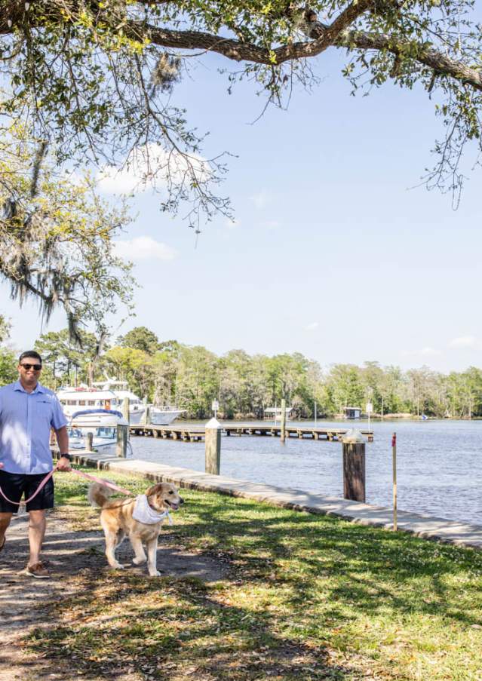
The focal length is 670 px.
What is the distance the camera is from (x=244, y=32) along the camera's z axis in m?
7.88

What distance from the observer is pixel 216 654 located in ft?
13.5

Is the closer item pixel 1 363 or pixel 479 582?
pixel 479 582

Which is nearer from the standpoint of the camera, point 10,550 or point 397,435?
point 10,550

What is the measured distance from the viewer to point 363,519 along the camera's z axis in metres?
9.48

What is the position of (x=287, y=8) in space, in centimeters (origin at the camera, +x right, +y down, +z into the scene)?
(52, -374, 751)

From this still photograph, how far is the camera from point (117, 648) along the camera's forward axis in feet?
13.8

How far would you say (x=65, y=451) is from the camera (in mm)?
5883

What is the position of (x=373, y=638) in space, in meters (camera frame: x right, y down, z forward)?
(0.89, 2.00, 4.47)

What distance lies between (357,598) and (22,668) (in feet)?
8.91

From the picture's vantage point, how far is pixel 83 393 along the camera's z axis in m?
52.1

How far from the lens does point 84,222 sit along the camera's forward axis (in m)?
15.5

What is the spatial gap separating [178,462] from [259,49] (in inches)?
1083

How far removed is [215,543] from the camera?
24.6ft

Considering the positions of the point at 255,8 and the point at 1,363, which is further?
the point at 1,363

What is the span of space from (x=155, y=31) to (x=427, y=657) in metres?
6.61

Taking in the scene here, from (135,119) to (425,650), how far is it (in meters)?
7.37

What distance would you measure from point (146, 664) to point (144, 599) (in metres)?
1.26

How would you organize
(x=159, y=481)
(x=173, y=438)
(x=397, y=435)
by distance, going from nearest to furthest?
(x=159, y=481), (x=173, y=438), (x=397, y=435)

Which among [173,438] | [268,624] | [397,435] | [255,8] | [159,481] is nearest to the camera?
[268,624]

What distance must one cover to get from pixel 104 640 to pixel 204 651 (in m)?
0.69

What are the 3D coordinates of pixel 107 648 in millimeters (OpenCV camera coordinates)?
(-841, 1942, 4195)

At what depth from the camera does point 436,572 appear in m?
6.46
